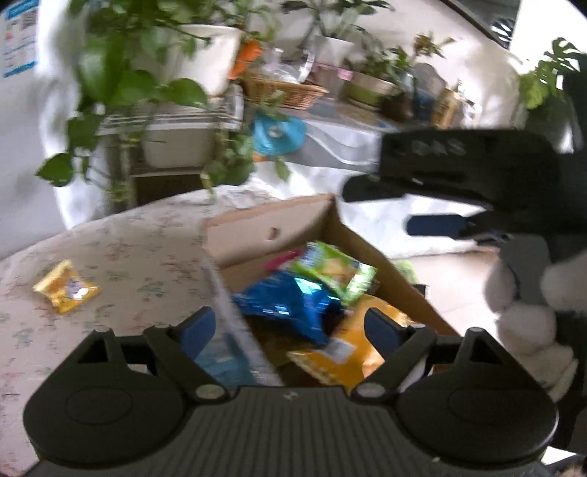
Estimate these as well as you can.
Distance between the shiny blue foil packet at x=290, y=305 and the spot at x=482, y=179 please
I need it in cm.
18.0 centimetres.

how far away is the floral-clothed worktop at x=121, y=253 from the camera in this shot
I need it in cm.
34.2 centimetres.

Which of these two is further from the camera: the spot at x=482, y=179, the spot at x=112, y=402?
The spot at x=482, y=179.

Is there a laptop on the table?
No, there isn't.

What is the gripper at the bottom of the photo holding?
The gripper doesn't appear to be holding anything.

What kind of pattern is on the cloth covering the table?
Floral

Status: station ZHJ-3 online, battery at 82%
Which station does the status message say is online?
Station ZHJ-3

Distance of the open brown cardboard box at x=257, y=228 relative to the orange packet at x=349, y=349 (cm)?
18.9 centimetres.

